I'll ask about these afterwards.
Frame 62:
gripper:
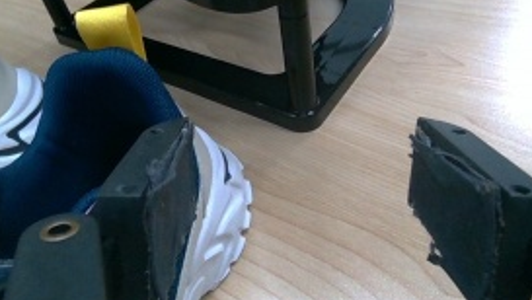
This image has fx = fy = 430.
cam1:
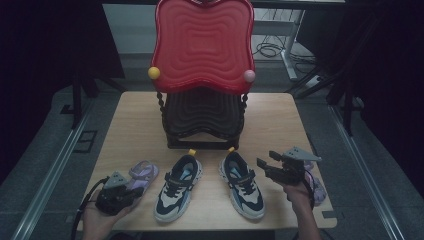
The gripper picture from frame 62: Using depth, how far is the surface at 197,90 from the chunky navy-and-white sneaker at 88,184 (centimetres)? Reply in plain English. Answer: Straight-line distance, the surface at 197,90 to the chunky navy-and-white sneaker at 88,184: 12.8 cm.
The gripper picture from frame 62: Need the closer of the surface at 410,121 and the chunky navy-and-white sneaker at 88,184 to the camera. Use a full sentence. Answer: Of the surface at 410,121 and the chunky navy-and-white sneaker at 88,184, the camera is closer to the chunky navy-and-white sneaker at 88,184.
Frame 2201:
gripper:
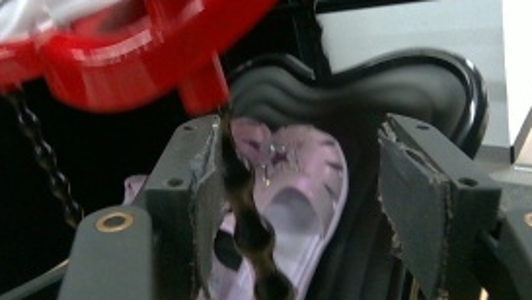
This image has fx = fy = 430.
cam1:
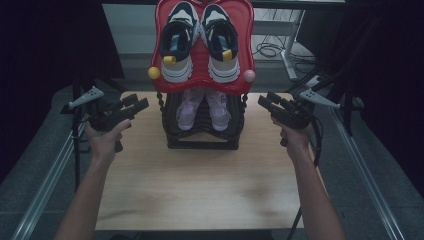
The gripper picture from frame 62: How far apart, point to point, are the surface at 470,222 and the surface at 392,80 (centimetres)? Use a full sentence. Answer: From the surface at 470,222 to the surface at 392,80 it is 21.8 cm.
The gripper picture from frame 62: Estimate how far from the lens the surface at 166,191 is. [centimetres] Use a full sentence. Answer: The distance from the camera to the surface at 166,191 is 8.1 cm.
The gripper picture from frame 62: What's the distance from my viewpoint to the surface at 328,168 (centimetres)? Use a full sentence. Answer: The surface at 328,168 has a depth from the camera of 24.0 cm.
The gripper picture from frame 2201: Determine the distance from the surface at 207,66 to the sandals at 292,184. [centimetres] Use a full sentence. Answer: distance from the surface at 207,66 to the sandals at 292,184 is roughly 16.3 cm
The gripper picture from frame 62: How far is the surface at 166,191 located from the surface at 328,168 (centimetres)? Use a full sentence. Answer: The real-world distance between the surface at 166,191 and the surface at 328,168 is approximately 16.7 cm.
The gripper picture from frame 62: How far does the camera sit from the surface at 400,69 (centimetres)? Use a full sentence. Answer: The distance from the camera to the surface at 400,69 is 28.9 cm.
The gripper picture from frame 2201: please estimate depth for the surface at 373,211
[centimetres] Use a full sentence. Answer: The distance from the camera to the surface at 373,211 comes out to 28.6 cm.
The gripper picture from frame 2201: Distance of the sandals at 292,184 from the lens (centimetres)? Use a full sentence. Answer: The camera is separated from the sandals at 292,184 by 28.3 cm.
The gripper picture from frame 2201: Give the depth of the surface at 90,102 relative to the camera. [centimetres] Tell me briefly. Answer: The depth of the surface at 90,102 is 14.0 cm.
